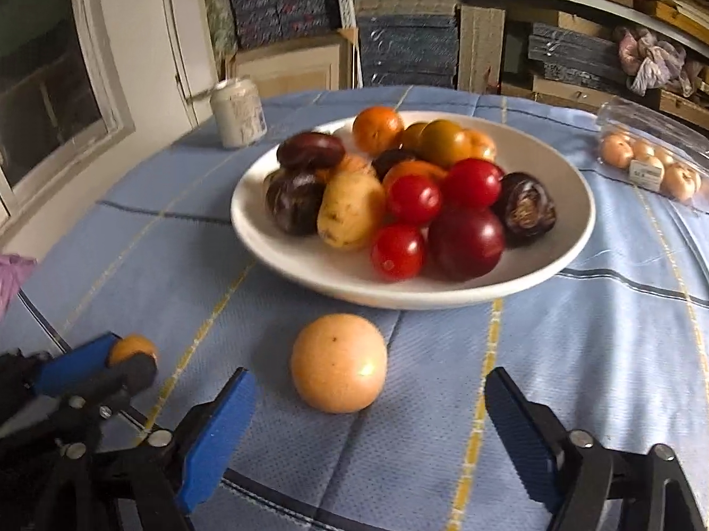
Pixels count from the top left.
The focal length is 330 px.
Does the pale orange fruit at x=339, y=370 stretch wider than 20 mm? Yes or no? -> Yes
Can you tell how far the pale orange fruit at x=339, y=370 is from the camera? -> ~124 mm
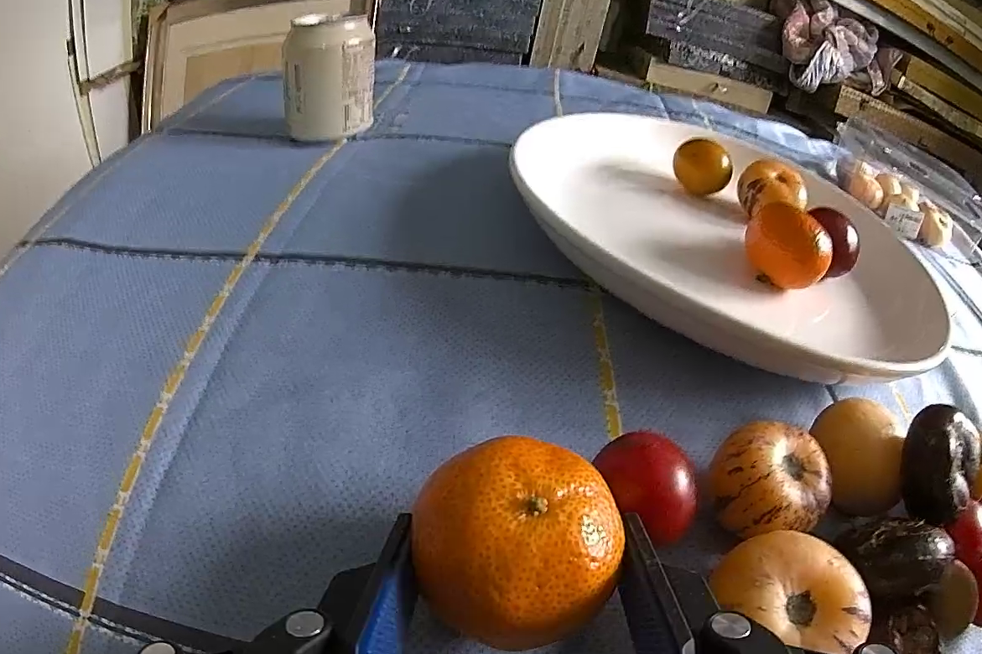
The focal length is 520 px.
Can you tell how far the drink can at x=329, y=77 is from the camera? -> ~272 mm
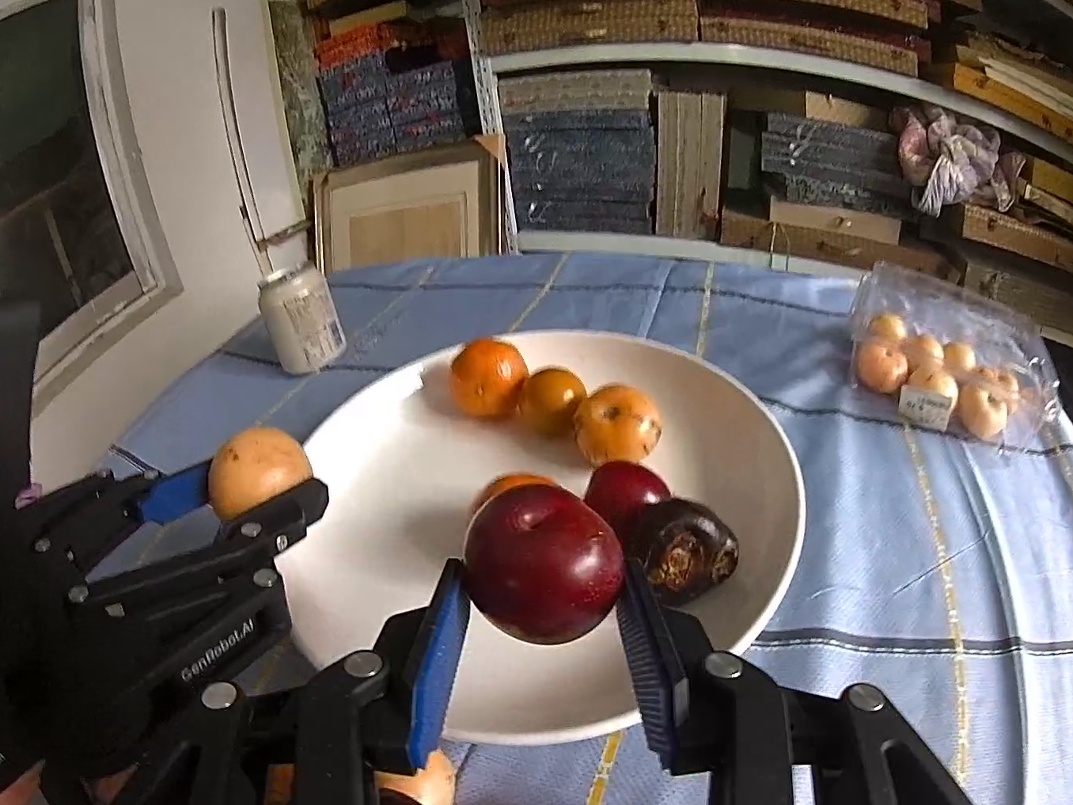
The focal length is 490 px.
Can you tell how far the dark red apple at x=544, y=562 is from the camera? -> ~102 mm
